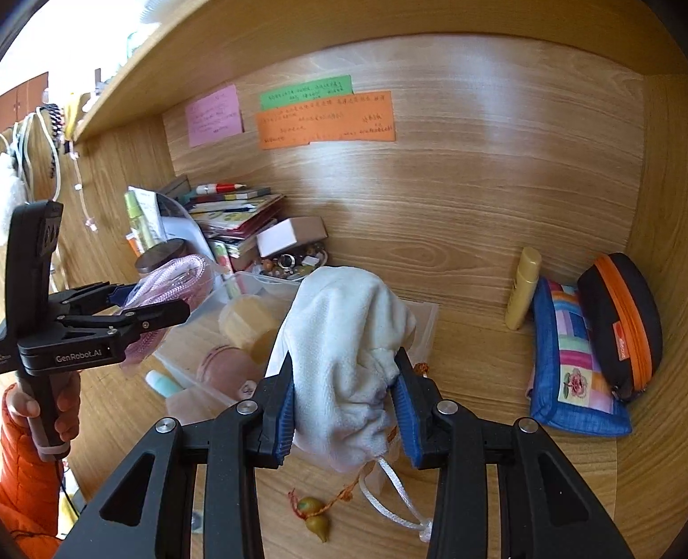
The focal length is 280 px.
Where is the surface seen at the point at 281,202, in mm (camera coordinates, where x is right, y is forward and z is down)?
(-97, 412, -121)

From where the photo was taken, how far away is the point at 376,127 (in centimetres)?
29.6

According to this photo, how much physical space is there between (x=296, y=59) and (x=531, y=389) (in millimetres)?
472

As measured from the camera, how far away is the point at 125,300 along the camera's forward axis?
18.8 centimetres

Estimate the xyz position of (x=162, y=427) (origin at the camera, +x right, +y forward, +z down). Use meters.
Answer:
(-0.054, 0.060, 0.043)

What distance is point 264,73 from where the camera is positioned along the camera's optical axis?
11.79 inches

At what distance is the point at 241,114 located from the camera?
0.355 meters

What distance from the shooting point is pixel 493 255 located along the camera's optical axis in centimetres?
31.5

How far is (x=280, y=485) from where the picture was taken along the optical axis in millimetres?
185

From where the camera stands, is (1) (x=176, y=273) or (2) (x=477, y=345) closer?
(1) (x=176, y=273)

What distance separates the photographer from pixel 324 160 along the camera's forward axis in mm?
352

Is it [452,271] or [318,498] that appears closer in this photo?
[318,498]

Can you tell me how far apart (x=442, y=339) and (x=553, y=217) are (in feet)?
0.673

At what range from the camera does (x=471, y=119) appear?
0.242 meters

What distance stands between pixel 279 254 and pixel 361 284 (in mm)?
292

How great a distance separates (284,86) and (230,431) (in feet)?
1.289

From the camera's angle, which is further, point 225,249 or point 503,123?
point 225,249
